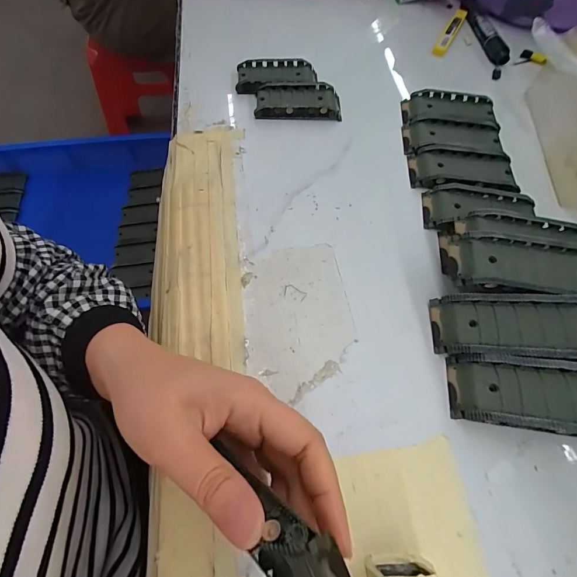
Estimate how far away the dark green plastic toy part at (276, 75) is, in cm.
41.8
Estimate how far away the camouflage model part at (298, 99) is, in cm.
39.6
